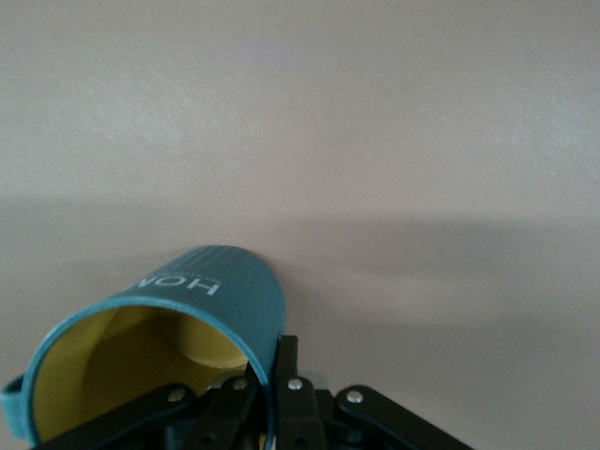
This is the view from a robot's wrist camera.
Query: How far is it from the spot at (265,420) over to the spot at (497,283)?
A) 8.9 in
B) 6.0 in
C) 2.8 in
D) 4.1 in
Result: B) 6.0 in
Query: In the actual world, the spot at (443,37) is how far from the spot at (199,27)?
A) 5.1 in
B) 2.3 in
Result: A) 5.1 in
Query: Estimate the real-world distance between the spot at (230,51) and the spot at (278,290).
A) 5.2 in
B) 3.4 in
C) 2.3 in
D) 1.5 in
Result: A) 5.2 in
